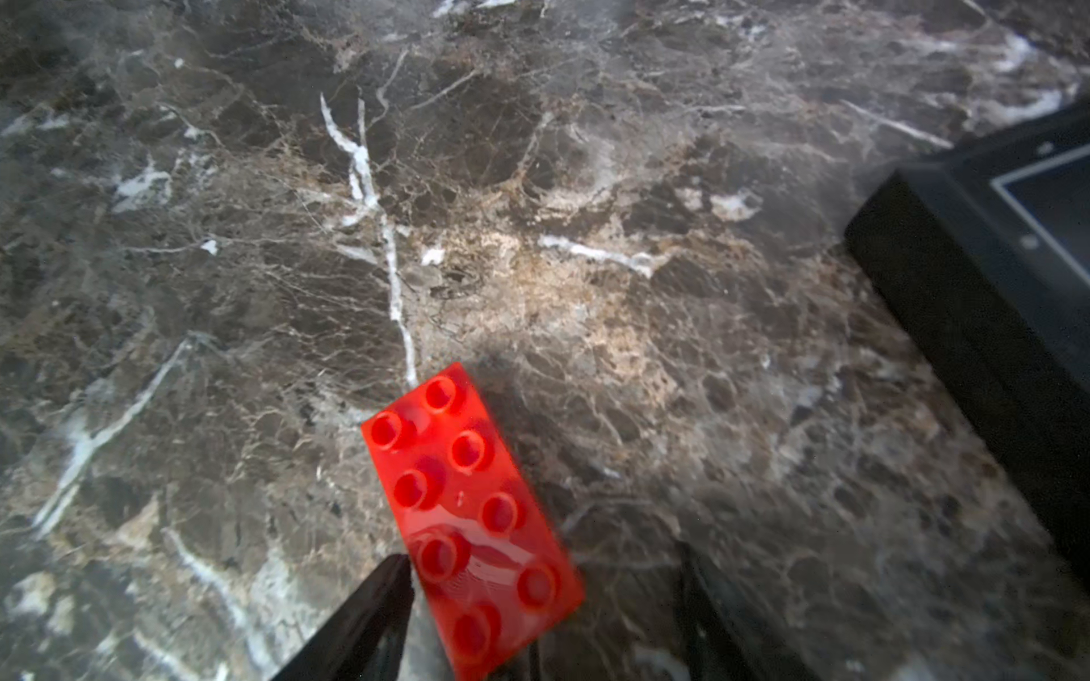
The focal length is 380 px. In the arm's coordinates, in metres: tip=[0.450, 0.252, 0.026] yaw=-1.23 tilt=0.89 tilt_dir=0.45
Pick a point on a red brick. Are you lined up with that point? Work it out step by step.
Red brick: pixel (473, 518)
Where the gripper would land if lowered vertically: (542, 568)
Error right in the image ~ -0.016 m
Error up in the image ~ 0.010 m
Image right, in the arm's axes = (cos(yaw), sin(yaw)) = (cos(-1.23), sin(-1.23)) = (0.334, -0.942)
Image up, in the arm's axes = (-sin(yaw), cos(yaw)) = (0.942, 0.334)
Move = error right * image right + error up * image up = -0.016 * (0.334, -0.942) + 0.010 * (0.942, 0.334) = (0.004, 0.018) m
Target = tip + move = (0.450, 0.252) + (0.004, 0.018) = (0.454, 0.270) m
Distance to move = sqrt(0.004**2 + 0.018**2) = 0.018 m
Lined up (within 0.02 m)? 0.018 < 0.02, so yes
